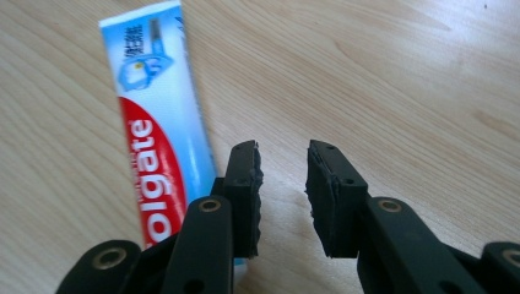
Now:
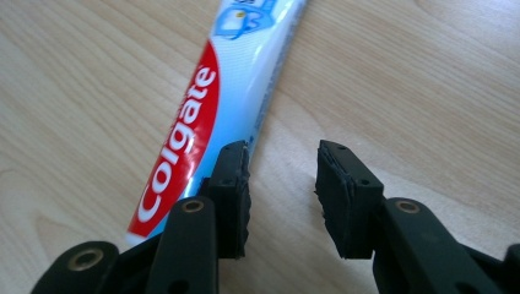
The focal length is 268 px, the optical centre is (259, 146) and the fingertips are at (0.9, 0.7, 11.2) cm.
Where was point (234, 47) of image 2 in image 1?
[152, 92]
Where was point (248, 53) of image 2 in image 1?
[168, 92]
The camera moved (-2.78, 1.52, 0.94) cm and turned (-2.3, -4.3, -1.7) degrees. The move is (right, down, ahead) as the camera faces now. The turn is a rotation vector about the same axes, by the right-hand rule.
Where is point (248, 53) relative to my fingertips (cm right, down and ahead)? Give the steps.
Same point in image 1: (168, 92)
Lens distortion: small
Corrected for the turn = (168, 92) rotated by (2.3, 4.3, 1.7) degrees = (191, 80)
Parallax in x = 191 - 248 = -57 px
Pixels from centre = 191 - 259 = -68 px
Depth = (focal length * move right - pixels from centre * move ahead) / parallax = (268 * (-2.78) - (-68) * 0.94) / (-57) = (-745.04 - (-63.92)) / (-57) = -681.12 / (-57) = 11.9 cm
Right of the camera = (x - centre x) * depth / focal length = (248 - 259) * 11.9 / 268 = -0.5 cm
Down from the camera = (y - centre y) * depth / focal length = (53 - 146) * 11.9 / 268 = -4.1 cm
From the fingertips = (right, down, depth) - fingertips = (-0.5, -4.1, 11.9) - (0.9, 0.7, 11.2) = (-1.4, -4.8, 0.7) cm
Would closing now pinch that exact spot? no
